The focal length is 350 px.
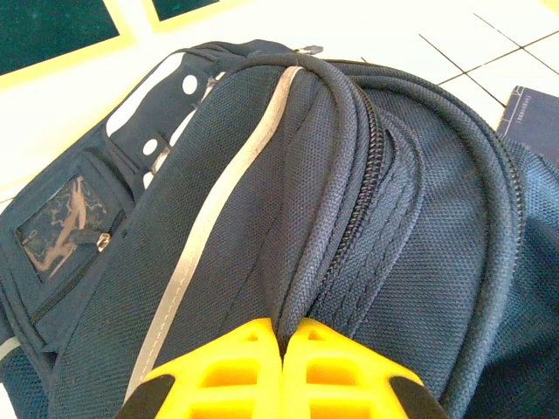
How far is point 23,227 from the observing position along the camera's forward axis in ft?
0.987

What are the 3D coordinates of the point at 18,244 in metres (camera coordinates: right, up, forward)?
(-0.223, -0.029, 0.294)

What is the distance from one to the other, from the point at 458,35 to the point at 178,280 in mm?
549

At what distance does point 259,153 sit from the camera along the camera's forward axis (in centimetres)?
12.2

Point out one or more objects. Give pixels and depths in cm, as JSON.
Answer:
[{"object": "bag", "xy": [219, 201], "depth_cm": 12.5}]

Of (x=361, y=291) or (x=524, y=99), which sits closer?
(x=361, y=291)

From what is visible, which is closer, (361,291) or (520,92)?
(361,291)

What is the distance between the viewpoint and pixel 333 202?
8.7 centimetres

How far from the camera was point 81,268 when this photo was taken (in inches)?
11.09

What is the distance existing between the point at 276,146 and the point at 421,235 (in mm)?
55

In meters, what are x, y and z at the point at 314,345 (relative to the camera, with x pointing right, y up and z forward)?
(0.008, -0.029, 0.075)

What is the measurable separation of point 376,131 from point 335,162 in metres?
0.016

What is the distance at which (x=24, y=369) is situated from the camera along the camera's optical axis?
26.1cm

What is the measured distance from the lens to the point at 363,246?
0.299ft

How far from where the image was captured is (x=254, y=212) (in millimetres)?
117

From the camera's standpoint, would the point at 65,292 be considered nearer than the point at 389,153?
No

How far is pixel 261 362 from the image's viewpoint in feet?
0.227

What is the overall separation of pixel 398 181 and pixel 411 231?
15 millimetres
